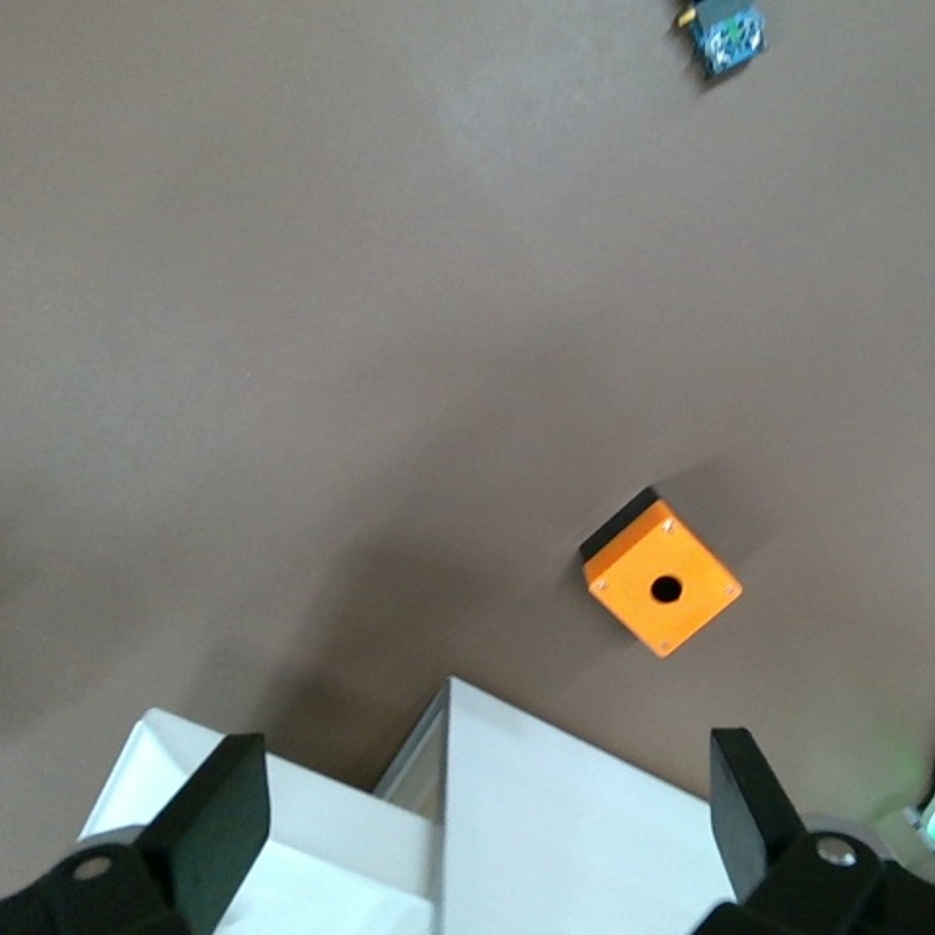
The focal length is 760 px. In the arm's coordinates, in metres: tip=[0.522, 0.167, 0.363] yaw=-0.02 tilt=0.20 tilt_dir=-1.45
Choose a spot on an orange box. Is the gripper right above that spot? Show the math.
Orange box: pixel (653, 573)
Going straight down, the gripper lands at: (501, 393)
Error right in the picture ≈ 0.097 m
Error up in the picture ≈ -0.108 m
Picture right, in the arm's axes = (cos(yaw), sin(yaw)) = (cos(-0.02), sin(-0.02)) = (1.000, -0.020)
Picture up, in the arm's axes = (-sin(yaw), cos(yaw)) = (0.020, 1.000)
Move = error right × picture right + error up × picture up = 0.097 × (1.000, -0.020) + (-0.108) × (0.020, 1.000) = (0.095, -0.110) m
Goal = tip + move = (0.522, 0.167) + (0.095, -0.110) = (0.617, 0.057) m
Length of the move = √(0.095² + (-0.110)²) = 0.145 m
Lined up (within 0.02 m)? 0.145 ≥ 0.02, so no
